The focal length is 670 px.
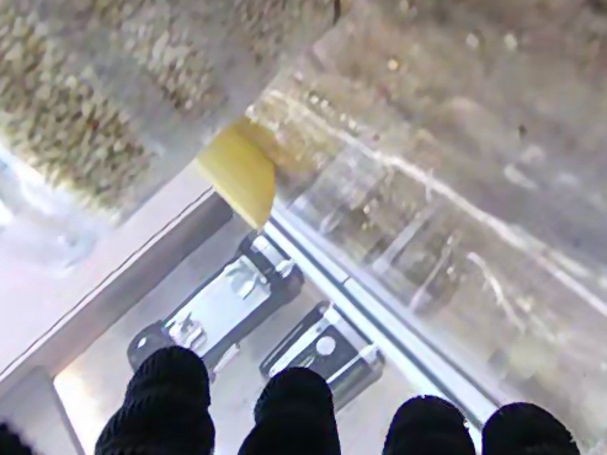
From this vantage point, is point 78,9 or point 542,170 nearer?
point 78,9

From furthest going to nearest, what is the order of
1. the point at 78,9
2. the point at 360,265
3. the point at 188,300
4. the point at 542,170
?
1. the point at 188,300
2. the point at 360,265
3. the point at 542,170
4. the point at 78,9

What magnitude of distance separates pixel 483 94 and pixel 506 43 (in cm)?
2.1

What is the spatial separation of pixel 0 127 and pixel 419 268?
0.231m

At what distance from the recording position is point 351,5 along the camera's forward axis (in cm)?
15.0

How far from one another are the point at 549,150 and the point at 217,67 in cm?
6.8

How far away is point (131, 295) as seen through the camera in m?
0.856

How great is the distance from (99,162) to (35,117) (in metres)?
0.016

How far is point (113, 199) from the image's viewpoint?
13.8 cm

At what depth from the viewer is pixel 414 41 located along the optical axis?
5.54 inches

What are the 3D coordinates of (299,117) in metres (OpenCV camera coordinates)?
(-0.002, -0.045, 0.270)

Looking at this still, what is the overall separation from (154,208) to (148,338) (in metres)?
0.190

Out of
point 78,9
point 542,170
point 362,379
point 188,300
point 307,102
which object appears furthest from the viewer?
point 188,300

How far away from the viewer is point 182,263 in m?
0.858

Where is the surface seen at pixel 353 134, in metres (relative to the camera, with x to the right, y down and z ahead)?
(0.017, -0.032, 0.230)

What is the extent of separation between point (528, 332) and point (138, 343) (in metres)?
0.628

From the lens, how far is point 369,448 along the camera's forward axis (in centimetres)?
68.7

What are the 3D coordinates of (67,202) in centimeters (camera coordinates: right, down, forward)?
(-4.7, -0.5, 13.1)

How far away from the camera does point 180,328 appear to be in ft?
2.647

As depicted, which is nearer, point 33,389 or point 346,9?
point 346,9

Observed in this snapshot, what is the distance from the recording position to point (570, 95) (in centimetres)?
11.3

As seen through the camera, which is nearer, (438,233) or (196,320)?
(438,233)

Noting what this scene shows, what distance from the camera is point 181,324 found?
809 millimetres
